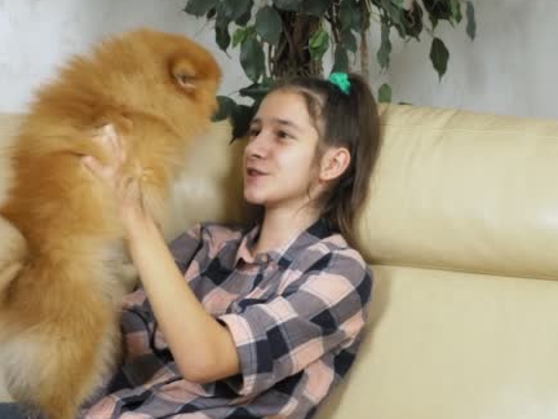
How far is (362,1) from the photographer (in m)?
2.13

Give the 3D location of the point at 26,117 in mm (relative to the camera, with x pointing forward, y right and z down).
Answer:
(1484, -412, -151)

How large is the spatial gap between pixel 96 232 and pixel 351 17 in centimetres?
93

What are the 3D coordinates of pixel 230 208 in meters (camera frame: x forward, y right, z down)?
(1.78, -0.10, 0.00)

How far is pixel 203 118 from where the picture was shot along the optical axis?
4.99 feet

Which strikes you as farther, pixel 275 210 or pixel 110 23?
pixel 110 23

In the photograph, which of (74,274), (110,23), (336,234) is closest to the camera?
(74,274)

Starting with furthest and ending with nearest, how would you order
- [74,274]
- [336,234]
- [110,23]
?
[110,23], [336,234], [74,274]

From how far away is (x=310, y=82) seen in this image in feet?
5.56

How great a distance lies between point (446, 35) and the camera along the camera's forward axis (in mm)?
2610

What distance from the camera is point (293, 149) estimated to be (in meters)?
1.61

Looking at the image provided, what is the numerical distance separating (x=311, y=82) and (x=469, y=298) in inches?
19.3

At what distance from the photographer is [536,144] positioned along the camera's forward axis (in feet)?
5.10

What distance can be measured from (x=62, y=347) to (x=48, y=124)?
34 cm

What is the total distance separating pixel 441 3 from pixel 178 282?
123 cm

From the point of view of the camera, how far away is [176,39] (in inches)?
59.9

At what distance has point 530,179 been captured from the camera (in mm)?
1520

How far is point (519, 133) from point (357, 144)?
289 mm

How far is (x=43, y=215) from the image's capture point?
1.32 meters

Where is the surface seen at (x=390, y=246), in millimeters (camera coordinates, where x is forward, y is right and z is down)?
(1640, 203, 67)

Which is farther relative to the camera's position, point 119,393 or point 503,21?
point 503,21

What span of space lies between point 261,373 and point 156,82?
19.4 inches

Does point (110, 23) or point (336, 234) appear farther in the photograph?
point (110, 23)
